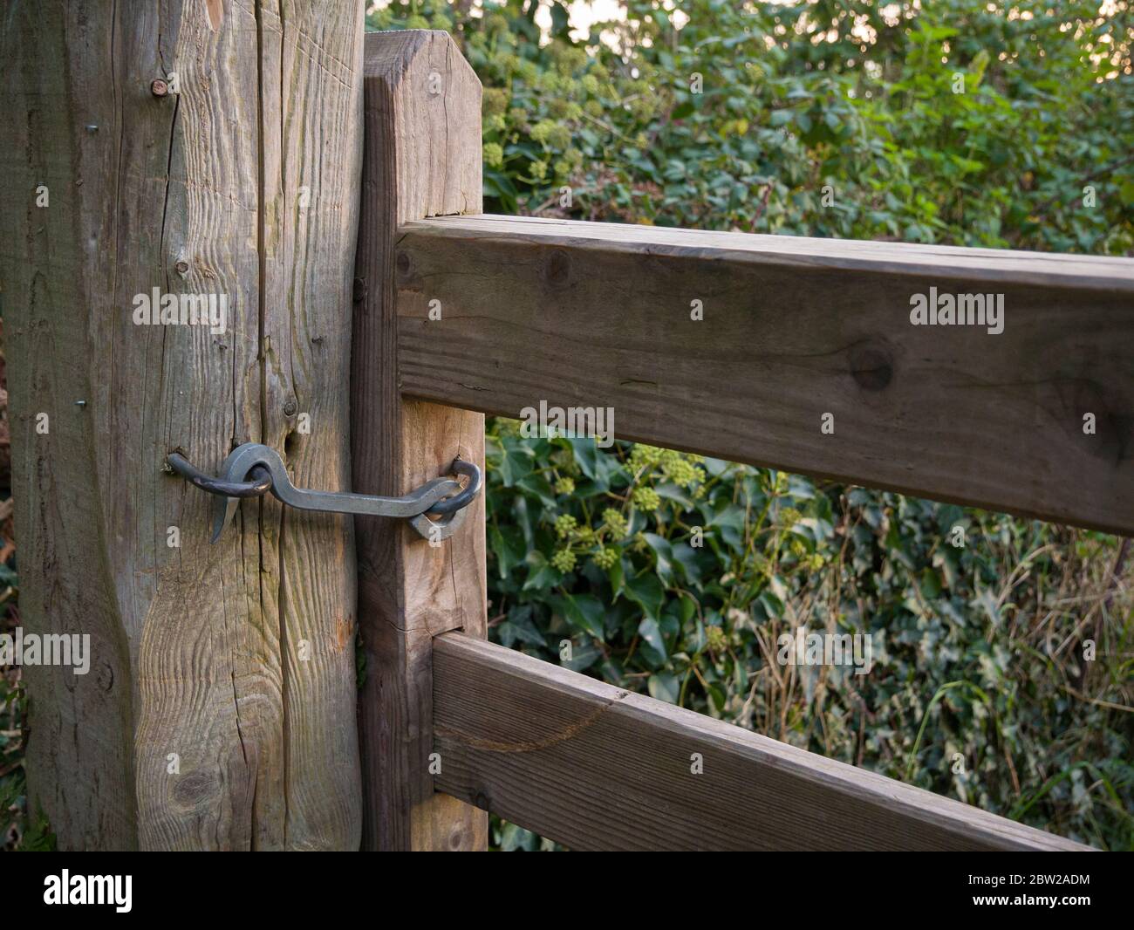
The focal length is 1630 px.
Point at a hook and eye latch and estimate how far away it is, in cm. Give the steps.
Position in the image: (276, 481)
Edges: (170, 468), (467, 503)
Span in pixels = √((467 − 170)² + (503 − 468)²) = 299 px
Physical span ≈ 16.8 cm
Depth = focal length × physical span ÷ span in pixels = 1630 × 16.8 ÷ 299 = 91.6 cm
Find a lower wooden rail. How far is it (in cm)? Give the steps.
Position in the image: (651, 764)
Edges: (433, 719), (1082, 846)
Span in pixels = √((1082 − 433)² + (846 − 719)²) = 661 px
Physical span ≈ 36.9 cm
Depth = focal length × physical span ÷ span in pixels = 1630 × 36.9 ÷ 661 = 91.0 cm
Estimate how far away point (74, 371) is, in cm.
92.8
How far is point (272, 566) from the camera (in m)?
0.94
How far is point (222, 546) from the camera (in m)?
0.92
